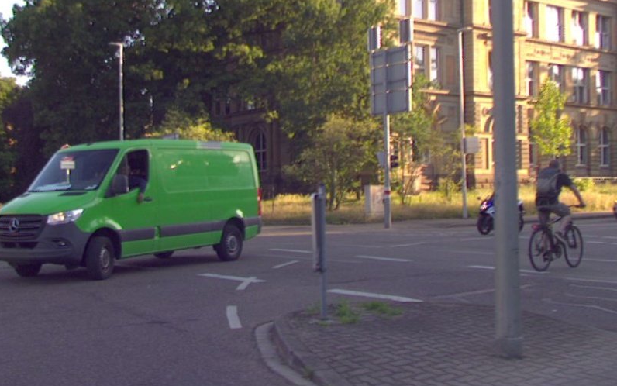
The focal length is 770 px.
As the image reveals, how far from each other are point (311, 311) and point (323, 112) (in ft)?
98.0

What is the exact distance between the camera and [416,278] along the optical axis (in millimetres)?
11987

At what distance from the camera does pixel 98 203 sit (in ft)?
40.1

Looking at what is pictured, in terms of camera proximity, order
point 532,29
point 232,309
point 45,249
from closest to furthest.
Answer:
point 232,309, point 45,249, point 532,29

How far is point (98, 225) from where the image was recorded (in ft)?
39.8

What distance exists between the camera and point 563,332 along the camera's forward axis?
7.52 meters

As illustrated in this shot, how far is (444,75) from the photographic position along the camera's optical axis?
53258 millimetres

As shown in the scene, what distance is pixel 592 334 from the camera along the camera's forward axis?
7.43 metres

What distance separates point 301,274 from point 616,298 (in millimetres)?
4926

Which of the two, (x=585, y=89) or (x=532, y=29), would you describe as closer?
(x=532, y=29)

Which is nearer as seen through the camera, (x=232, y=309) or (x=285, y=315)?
(x=285, y=315)

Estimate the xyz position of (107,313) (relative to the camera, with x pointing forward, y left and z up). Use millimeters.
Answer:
(9035, 2415, -1397)

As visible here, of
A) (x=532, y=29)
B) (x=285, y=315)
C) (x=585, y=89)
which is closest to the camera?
(x=285, y=315)

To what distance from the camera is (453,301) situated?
8823mm

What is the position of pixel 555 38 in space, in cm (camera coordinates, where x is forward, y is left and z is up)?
(6222, -1880, 1158)

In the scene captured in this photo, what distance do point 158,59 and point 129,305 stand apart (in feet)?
129

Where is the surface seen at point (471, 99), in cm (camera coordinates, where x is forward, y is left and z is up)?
(5343, -1075, 609)

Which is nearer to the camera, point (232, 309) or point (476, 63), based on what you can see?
point (232, 309)

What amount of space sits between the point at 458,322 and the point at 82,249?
6.52 m

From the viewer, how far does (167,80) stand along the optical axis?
4646cm

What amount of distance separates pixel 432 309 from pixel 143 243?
6217 mm

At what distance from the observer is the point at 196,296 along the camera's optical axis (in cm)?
1022

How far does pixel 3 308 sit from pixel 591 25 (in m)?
62.6
